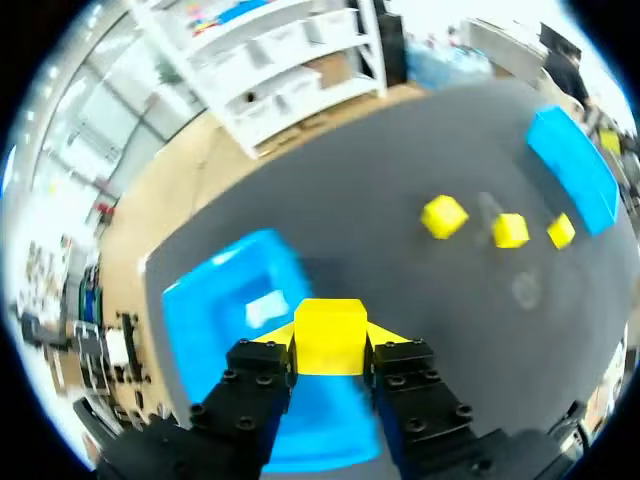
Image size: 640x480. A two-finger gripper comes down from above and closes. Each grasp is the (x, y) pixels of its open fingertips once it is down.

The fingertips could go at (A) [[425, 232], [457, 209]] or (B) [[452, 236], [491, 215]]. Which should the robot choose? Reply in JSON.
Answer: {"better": "A", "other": "finger_hits_object"}

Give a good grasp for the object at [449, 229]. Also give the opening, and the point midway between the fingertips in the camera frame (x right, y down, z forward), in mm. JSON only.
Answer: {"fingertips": [[426, 193], [458, 250]], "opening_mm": 78, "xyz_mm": [128, -28, 214]}

